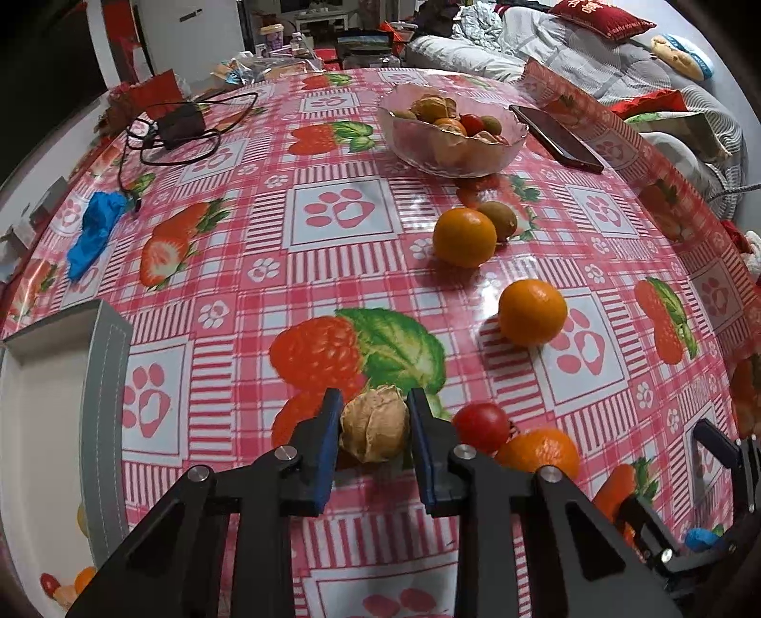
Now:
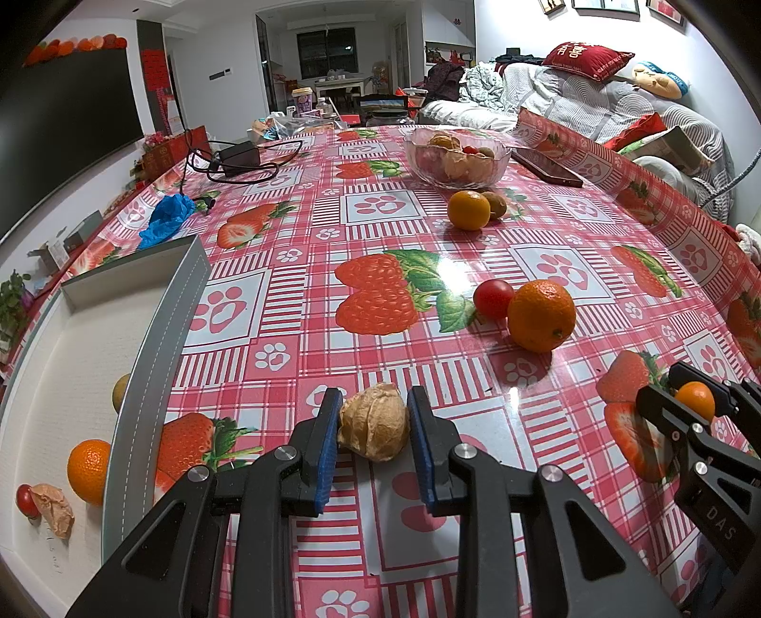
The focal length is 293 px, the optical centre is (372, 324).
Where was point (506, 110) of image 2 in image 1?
[504, 51]
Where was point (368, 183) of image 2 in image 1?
[328, 164]
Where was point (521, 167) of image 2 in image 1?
[532, 138]
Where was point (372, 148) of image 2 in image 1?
[341, 100]
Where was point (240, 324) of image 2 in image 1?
[168, 433]
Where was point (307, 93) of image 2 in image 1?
[277, 31]
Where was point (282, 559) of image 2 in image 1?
on the gripper
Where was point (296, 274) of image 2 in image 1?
[221, 354]
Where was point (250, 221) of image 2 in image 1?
[175, 238]
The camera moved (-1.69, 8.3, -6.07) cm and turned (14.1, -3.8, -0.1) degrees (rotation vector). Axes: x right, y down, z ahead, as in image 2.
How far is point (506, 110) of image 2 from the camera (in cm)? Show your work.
In image 1: (504, 51)
Lens distortion: too large to triangulate
Depth by eye ≈ 166.8 cm
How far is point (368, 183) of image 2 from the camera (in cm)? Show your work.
In image 1: (328, 164)
Lens distortion: too large to triangulate
Depth by eye ≈ 30.3 cm
